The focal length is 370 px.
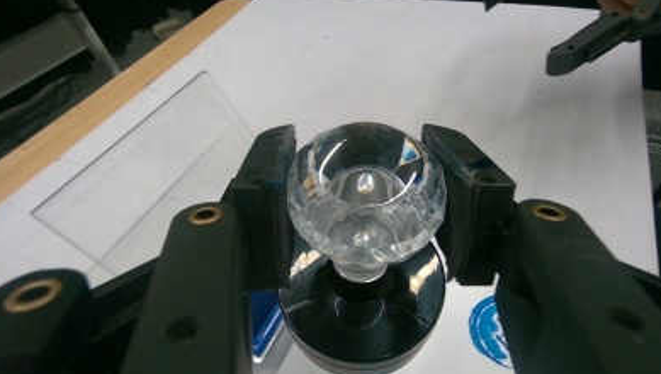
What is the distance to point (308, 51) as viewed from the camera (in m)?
0.44

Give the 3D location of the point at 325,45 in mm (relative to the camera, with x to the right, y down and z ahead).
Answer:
(-6, -173, 447)

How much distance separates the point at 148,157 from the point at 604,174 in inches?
12.90

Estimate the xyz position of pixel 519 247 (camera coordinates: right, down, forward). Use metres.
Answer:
(0.038, 0.012, 0.073)

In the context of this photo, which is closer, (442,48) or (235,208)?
(235,208)

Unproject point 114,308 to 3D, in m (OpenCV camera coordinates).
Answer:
(-0.040, 0.023, 0.070)

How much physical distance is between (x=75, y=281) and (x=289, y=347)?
0.18 metres

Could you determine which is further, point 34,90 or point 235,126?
point 34,90

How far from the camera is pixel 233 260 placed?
2.56 inches

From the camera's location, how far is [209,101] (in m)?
0.27

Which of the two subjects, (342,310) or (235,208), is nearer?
(235,208)

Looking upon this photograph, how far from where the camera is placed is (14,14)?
4.465 feet

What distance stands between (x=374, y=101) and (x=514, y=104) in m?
0.13

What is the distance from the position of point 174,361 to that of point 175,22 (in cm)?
235.8

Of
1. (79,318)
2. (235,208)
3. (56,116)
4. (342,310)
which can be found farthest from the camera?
(56,116)

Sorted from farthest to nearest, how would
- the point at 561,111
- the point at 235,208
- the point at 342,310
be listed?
1. the point at 561,111
2. the point at 342,310
3. the point at 235,208

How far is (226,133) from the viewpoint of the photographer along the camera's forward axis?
1.181 feet

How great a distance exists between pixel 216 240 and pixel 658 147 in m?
1.43

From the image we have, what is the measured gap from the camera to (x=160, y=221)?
0.30m

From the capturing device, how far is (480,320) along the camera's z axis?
0.706 ft

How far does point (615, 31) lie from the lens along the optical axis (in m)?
0.20

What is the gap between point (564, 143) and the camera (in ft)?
0.96

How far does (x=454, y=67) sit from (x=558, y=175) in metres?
0.17
